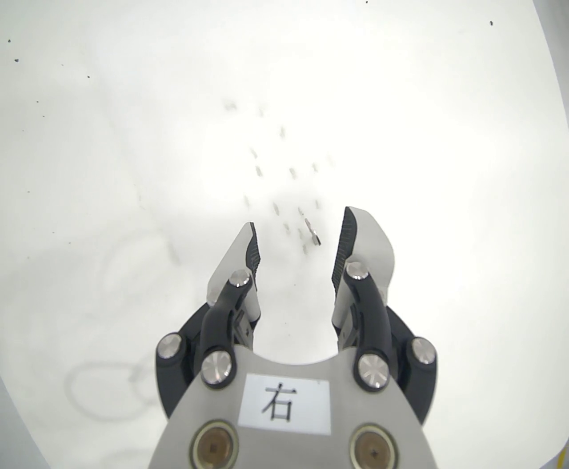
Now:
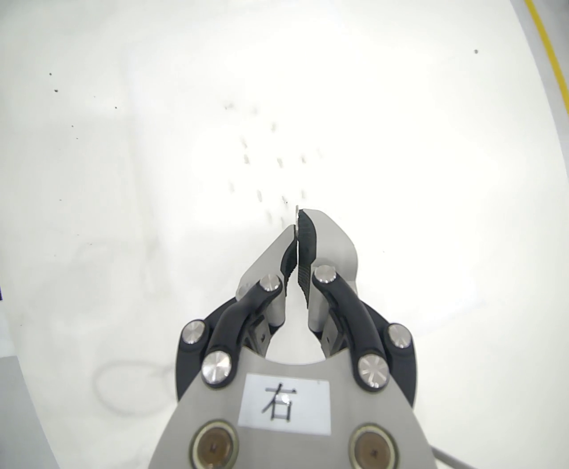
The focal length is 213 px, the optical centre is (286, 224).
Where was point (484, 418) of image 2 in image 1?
[492, 400]
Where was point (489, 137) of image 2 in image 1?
[506, 118]
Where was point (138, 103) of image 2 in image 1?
[116, 72]
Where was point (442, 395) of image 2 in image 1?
[455, 382]
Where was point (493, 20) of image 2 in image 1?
out of view
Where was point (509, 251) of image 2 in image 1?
[522, 236]
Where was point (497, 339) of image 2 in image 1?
[507, 324]
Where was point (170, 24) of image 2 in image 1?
out of view
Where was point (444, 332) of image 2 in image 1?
[459, 321]
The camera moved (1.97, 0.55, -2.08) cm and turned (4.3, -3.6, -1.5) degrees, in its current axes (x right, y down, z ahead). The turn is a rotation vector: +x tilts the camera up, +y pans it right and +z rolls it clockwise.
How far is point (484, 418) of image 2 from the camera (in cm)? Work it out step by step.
In image 1: (492, 400)
Lens distortion: too large to triangulate
Estimated depth ≈ 18.5 cm
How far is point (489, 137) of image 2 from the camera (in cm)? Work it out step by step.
In image 1: (506, 118)
Lens distortion: too large to triangulate
Estimated depth ≈ 19.6 cm
